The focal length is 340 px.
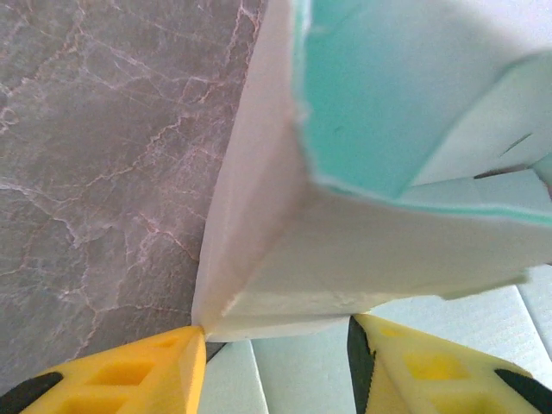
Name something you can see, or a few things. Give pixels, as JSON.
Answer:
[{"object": "paper box", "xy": [388, 78]}]

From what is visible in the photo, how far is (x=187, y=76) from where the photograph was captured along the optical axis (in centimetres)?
15.0

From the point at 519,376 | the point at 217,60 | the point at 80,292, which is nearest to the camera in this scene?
the point at 519,376

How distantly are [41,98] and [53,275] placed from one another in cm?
6.7

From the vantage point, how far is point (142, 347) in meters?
0.074

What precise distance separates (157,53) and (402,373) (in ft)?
0.495

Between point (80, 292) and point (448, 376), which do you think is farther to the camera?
point (80, 292)

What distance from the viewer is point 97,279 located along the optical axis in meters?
0.111

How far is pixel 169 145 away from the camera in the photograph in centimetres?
13.6

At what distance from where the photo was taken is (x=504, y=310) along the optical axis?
0.542 feet

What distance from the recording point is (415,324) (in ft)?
0.477

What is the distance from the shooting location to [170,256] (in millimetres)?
121

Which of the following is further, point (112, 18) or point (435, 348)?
point (112, 18)

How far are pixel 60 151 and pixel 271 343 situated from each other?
0.337ft

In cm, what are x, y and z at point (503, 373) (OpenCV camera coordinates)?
(4.2, 3.0, 6.1)

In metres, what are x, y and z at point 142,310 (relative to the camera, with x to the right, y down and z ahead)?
(-0.043, 0.034, 0.112)

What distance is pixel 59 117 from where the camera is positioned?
125 millimetres

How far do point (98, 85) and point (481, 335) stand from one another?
19.9 centimetres
